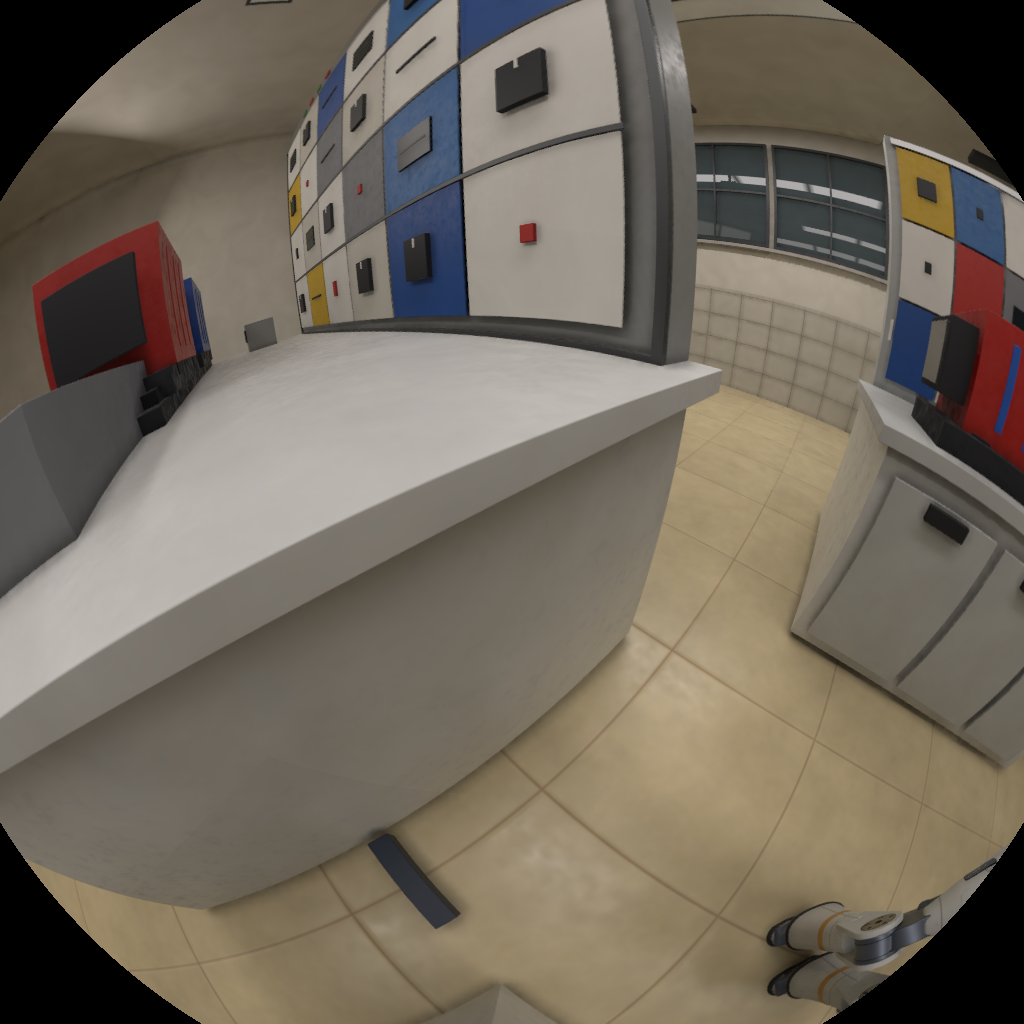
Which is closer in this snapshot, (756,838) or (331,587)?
(331,587)

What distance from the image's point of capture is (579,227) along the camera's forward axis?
1.789ft

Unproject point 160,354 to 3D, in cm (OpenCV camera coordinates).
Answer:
(-100.5, -45.0, 60.7)

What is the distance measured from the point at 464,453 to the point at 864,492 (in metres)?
1.174

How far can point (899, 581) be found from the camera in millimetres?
599

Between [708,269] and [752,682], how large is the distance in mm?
4526

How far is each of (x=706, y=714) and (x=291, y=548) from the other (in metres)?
1.103

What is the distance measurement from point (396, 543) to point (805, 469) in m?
2.883

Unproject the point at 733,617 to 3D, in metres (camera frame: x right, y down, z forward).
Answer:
(0.809, 0.385, 1.108)

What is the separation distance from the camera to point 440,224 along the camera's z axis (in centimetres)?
80.5

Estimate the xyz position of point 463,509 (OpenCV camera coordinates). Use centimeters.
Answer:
(-3.9, -0.2, 29.1)

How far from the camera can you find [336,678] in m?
0.329

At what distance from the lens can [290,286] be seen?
307.1 cm

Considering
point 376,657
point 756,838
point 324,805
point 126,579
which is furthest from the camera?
point 756,838

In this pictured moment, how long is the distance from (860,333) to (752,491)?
2938 mm

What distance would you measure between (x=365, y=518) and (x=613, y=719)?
36.78 inches

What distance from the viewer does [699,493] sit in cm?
178.8

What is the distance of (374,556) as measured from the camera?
24.8 cm

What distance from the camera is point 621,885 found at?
0.475m

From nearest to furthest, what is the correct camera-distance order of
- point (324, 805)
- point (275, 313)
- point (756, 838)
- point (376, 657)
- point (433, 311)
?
point (376, 657), point (324, 805), point (756, 838), point (433, 311), point (275, 313)

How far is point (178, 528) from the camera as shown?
0.213 meters

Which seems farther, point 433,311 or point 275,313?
point 275,313

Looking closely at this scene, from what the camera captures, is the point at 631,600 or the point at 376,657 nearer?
the point at 376,657
